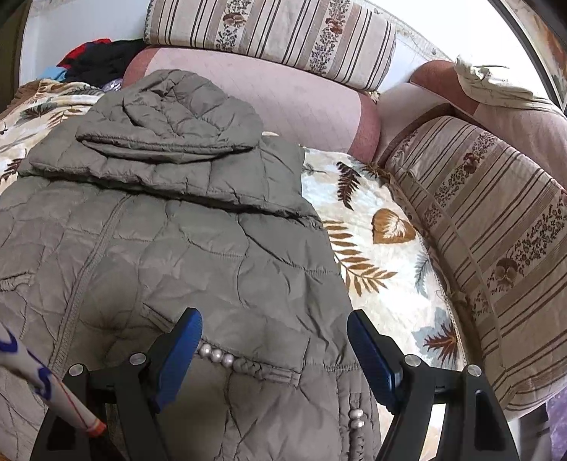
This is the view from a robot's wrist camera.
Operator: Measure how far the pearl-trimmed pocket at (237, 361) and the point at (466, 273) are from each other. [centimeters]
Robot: about 44.6 cm
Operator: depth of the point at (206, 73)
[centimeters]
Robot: about 49.8 cm
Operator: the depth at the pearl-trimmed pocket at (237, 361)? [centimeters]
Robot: about 15.5 cm
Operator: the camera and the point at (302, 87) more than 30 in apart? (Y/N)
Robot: N
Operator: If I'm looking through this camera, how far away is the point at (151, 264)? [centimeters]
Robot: about 18.9 cm
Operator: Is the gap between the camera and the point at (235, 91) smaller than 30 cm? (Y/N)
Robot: N
